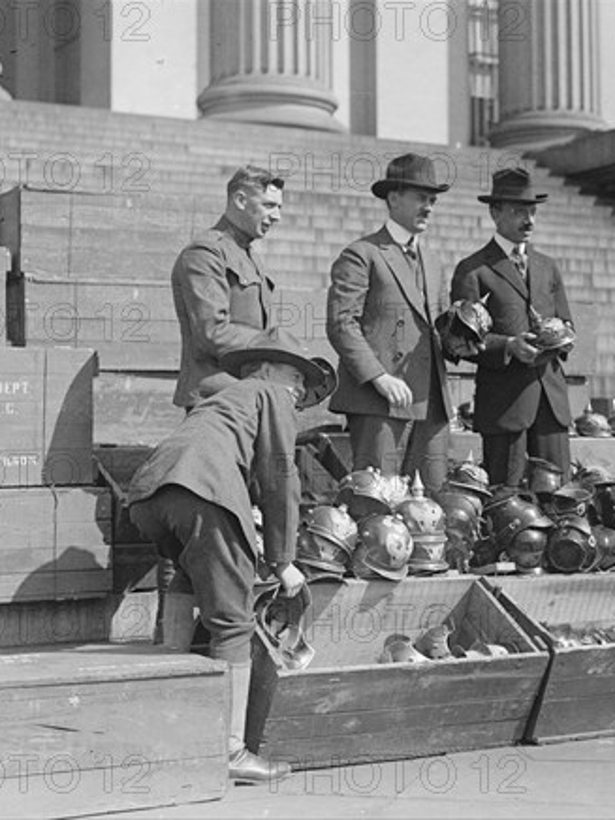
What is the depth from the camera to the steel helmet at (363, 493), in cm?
795.3
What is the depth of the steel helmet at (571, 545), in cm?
828.1
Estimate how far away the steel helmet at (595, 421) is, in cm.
1104.7
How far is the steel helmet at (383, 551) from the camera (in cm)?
760.5
